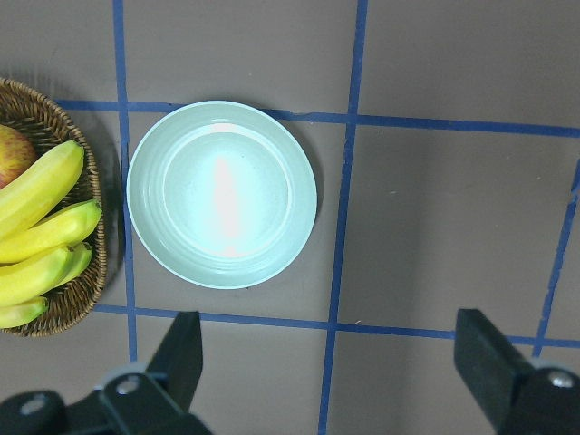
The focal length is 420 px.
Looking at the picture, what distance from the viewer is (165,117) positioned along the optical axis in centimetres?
41.4

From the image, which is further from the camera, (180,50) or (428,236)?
(428,236)

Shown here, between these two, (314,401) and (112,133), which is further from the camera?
(314,401)

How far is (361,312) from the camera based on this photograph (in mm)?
486

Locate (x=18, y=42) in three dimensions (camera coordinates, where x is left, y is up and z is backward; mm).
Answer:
(283, 177, -428)

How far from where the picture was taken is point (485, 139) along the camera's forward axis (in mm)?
430

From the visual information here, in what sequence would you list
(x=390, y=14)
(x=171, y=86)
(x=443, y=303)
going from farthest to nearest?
(x=443, y=303)
(x=171, y=86)
(x=390, y=14)

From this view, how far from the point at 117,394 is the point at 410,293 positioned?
0.420 m

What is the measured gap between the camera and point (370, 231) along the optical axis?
461 mm

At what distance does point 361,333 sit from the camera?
494 millimetres

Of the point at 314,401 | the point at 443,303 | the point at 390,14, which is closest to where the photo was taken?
the point at 390,14

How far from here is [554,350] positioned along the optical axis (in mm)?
487

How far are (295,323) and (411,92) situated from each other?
282mm

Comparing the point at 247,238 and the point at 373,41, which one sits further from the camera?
the point at 247,238

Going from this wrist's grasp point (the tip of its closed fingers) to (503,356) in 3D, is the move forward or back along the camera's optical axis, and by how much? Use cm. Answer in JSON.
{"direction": "back", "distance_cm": 4.7}

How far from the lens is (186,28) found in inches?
16.42

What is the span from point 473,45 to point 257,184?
25.1cm

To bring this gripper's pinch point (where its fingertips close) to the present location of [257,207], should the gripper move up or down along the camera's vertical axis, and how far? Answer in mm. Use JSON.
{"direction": "up", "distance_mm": 48}

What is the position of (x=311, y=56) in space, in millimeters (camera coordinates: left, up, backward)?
(-14, 158, -418)

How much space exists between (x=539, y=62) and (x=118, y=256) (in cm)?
48.5

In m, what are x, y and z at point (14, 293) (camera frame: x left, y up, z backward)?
(0.273, -0.074, -0.409)

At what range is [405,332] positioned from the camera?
490mm

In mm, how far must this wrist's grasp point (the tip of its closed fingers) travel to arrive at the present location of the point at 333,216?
303

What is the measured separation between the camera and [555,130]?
0.424 metres

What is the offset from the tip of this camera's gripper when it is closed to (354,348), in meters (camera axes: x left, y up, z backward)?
(-0.057, -0.117, -0.340)

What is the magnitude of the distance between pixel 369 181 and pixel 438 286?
0.144 meters

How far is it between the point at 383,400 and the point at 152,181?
1.221 feet
